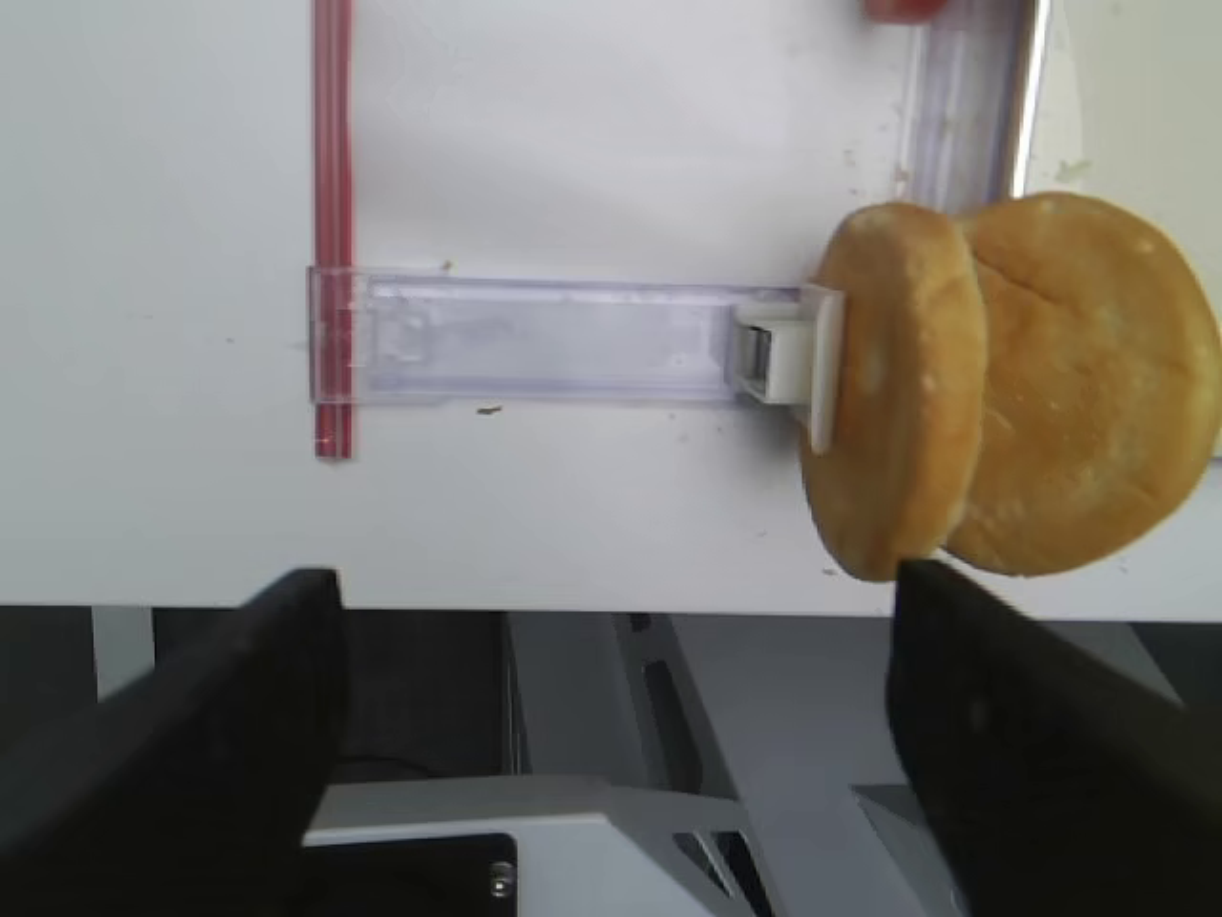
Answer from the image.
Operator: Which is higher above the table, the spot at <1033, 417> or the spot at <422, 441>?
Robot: The spot at <1033, 417> is higher.
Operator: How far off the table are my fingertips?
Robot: The drop is 160 mm.
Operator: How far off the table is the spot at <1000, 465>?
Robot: Its height is 58 mm.
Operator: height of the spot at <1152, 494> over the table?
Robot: It's 86 mm up.
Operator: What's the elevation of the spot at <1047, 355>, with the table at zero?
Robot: It's 64 mm up.
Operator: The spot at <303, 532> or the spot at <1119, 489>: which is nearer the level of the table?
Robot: The spot at <303, 532> is lower.
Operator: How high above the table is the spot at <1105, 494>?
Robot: Its height is 79 mm.
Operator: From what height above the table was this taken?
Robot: It's 272 mm up.
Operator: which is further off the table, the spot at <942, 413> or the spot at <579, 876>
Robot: It's the spot at <942, 413>.
